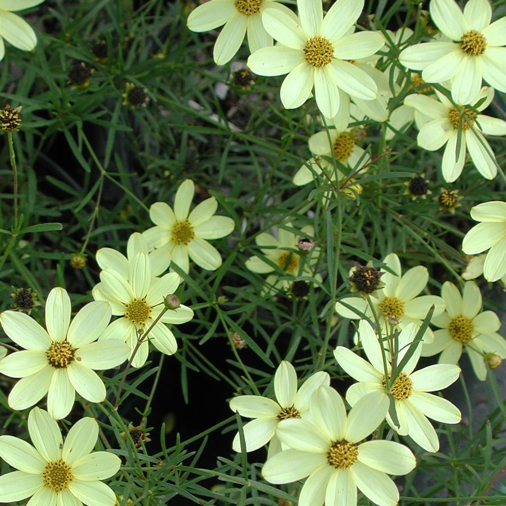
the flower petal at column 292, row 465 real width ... 0.9 centimeters
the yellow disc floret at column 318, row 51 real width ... 1.0 centimeters
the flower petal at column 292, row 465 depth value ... 27.9 centimeters
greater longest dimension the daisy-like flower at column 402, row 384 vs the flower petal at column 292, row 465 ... The daisy-like flower
